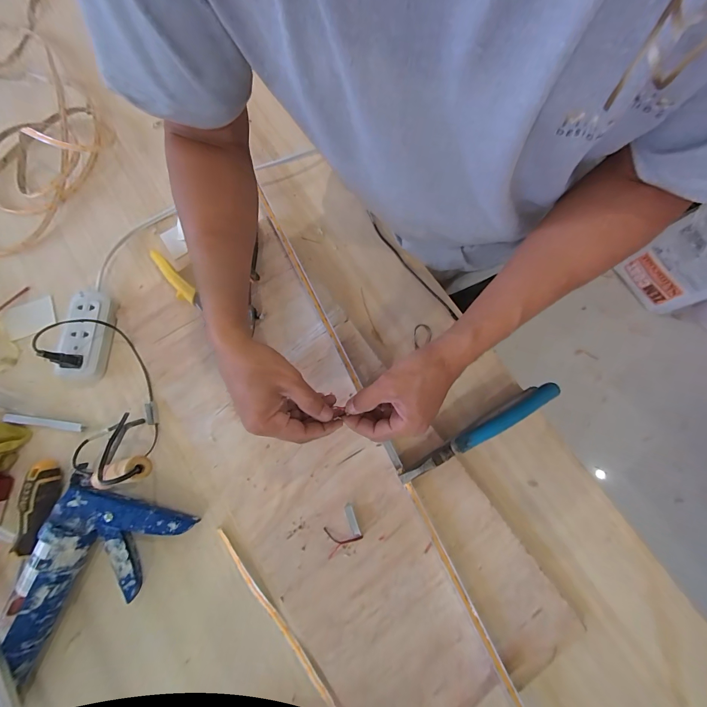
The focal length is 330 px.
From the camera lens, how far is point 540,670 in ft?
1.111

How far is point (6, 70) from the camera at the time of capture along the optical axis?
0.564 meters

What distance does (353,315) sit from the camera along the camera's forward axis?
1.478 feet

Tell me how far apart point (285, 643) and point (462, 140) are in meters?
0.510

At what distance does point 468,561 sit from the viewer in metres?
0.365

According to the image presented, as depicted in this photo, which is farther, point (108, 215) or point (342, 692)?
point (108, 215)

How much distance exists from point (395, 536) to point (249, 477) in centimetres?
18.6

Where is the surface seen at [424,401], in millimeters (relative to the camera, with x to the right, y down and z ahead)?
(67, 45, 306)

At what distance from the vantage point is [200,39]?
9.25 inches

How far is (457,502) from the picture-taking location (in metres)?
0.382

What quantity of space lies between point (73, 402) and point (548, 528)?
2.032 ft

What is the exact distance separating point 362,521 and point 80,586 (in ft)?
1.105

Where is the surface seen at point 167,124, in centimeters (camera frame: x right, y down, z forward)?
(-17.6, -21.7, 31.2)

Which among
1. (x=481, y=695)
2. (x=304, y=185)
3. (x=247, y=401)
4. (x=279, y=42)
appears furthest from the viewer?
(x=304, y=185)

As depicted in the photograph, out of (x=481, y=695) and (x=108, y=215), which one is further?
(x=108, y=215)

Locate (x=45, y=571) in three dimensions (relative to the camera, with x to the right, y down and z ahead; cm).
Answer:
(-32.0, 22.7, 33.8)

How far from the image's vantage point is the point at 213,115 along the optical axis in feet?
0.928

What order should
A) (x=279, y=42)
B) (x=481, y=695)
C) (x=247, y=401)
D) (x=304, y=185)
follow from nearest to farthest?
(x=279, y=42) → (x=247, y=401) → (x=481, y=695) → (x=304, y=185)

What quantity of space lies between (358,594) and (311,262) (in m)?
0.419

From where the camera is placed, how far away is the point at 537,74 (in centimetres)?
16.6

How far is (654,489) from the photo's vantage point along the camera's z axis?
107.4 cm

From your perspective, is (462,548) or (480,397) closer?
(462,548)

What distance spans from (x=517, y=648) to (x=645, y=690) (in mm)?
132
